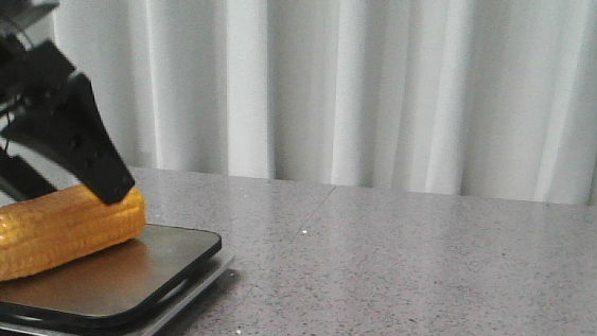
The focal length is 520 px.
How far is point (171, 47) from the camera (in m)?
0.700
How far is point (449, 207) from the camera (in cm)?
63.2
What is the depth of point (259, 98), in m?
0.698
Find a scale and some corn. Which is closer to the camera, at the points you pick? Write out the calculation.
Scale: pixel (76, 318), depth ≈ 28.2 cm
Corn: pixel (59, 227), depth ≈ 31.8 cm
Compare the depths: 28.2 < 31.8
Closer to the camera: scale
